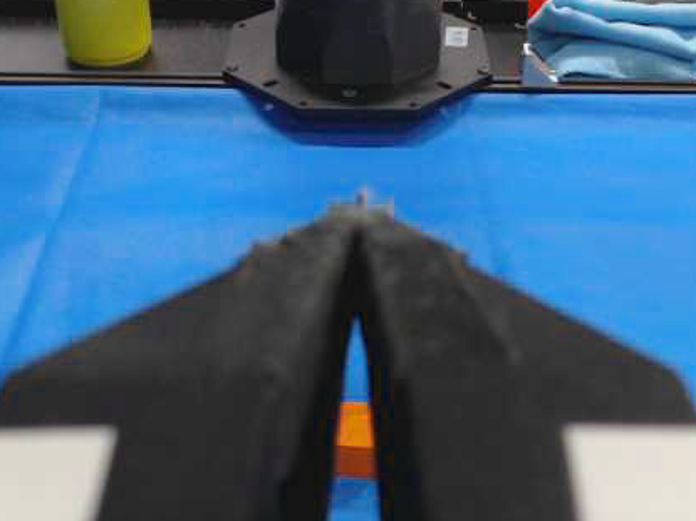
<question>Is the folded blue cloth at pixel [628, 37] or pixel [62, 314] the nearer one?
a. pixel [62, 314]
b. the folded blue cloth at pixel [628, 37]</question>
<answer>a</answer>
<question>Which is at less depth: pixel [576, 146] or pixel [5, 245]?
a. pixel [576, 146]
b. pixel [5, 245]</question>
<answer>b</answer>
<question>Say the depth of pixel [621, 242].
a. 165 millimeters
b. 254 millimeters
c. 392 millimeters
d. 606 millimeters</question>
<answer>d</answer>
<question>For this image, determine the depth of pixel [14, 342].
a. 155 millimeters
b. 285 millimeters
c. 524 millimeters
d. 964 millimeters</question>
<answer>c</answer>
